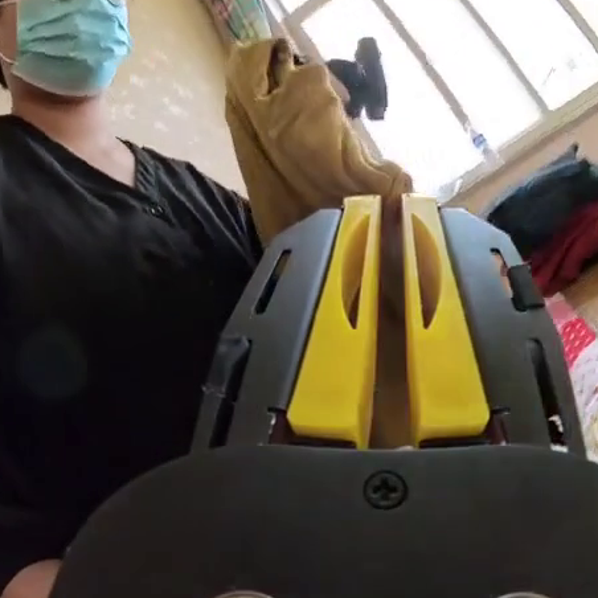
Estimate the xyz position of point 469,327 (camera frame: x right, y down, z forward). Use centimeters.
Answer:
(3.5, 0.7, 7.3)

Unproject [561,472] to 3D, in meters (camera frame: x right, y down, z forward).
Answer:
(0.037, 0.029, 0.045)

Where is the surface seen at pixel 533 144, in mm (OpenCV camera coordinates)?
(1088, -685, 1374)

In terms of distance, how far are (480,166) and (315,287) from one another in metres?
1.853

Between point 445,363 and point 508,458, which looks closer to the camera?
point 508,458

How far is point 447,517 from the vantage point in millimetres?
46

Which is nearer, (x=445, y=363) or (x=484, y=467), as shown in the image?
(x=484, y=467)

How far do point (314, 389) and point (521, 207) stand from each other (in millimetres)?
838

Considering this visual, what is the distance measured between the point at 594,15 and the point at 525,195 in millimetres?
1496

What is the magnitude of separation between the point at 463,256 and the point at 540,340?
2.9 centimetres

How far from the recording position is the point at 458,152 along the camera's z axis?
1643 millimetres

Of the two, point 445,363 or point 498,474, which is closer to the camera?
point 498,474

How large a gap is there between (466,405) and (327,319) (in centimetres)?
3.4

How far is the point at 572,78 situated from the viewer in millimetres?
1226

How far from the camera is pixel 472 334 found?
7.2 centimetres

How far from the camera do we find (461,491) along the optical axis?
4.8cm

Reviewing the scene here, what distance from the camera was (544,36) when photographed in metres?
1.217

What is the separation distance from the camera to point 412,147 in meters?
1.771

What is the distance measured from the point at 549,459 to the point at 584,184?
85.4 cm

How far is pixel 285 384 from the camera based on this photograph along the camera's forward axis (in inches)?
2.87

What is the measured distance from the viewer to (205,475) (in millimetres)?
57
